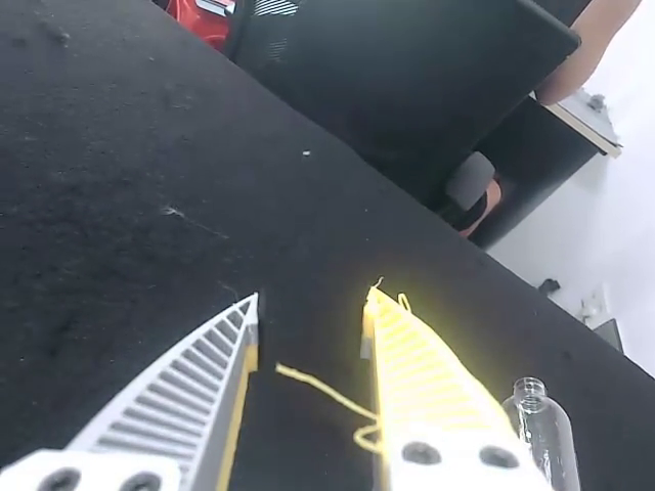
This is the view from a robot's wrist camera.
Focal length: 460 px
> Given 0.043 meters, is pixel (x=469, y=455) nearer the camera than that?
Nope.
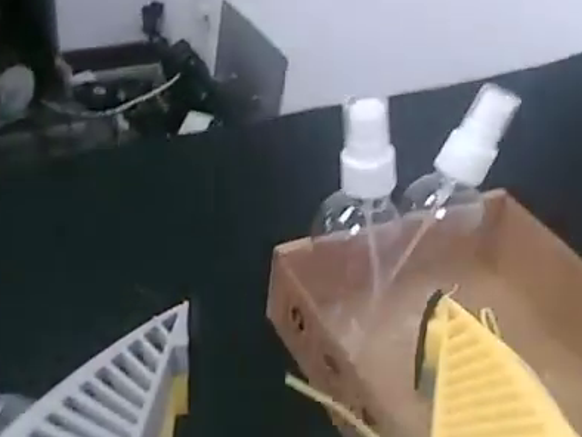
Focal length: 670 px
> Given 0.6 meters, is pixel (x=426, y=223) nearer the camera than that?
Yep.
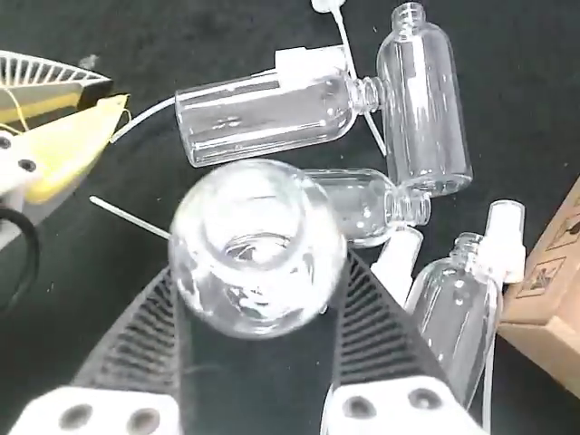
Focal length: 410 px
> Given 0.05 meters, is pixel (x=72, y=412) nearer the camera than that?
Nope.
